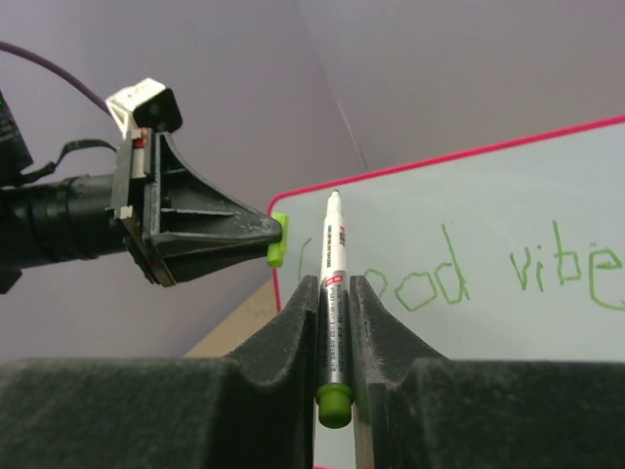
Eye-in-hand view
Q1. How far does the spot at column 201, row 298 lie from the point of view of this shot?
A1. 82.3 centimetres.

Q2. Tell me the distance from the viewpoint to the spot at column 136, row 196.
A2. 28.8 centimetres.

Q3. Relative to the camera, is the spot at column 143, row 191 nearer than the spot at column 598, row 55? (Y/N)
A3. Y.

Q4. Is the spot at column 160, row 69 farther from the camera than the spot at column 83, row 217, or is it the other way around?
A4. The spot at column 160, row 69.

Q5. Estimate depth: the spot at column 451, row 315.
A5. 36.4 centimetres.

Q6. What's the spatial distance between the spot at column 598, row 55 and the spot at column 451, row 315?
A6. 41.6 centimetres.

Q7. For the log: distance between the spot at column 136, row 196 and the spot at column 143, row 191?
A7. 0.6 centimetres.

